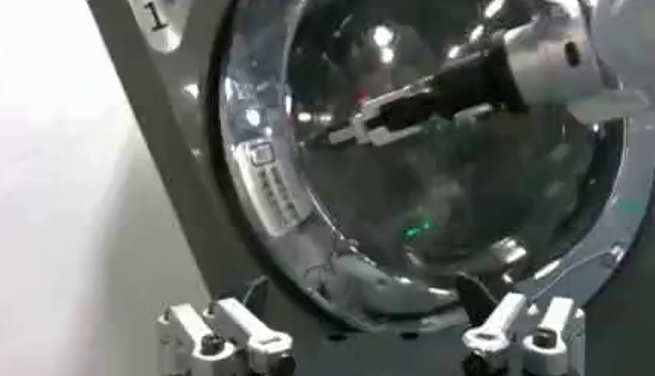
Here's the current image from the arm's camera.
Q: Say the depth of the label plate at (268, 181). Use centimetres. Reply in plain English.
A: I'd say 51.2 centimetres.
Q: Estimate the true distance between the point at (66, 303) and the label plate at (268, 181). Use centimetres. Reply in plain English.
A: Looks like 100.7 centimetres.
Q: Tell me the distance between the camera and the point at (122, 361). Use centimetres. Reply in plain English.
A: Roughly 129.1 centimetres from the viewpoint.
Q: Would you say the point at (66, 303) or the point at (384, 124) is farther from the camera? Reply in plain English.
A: The point at (66, 303).
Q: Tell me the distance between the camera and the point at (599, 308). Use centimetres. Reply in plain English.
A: I'd estimate 58.5 centimetres.
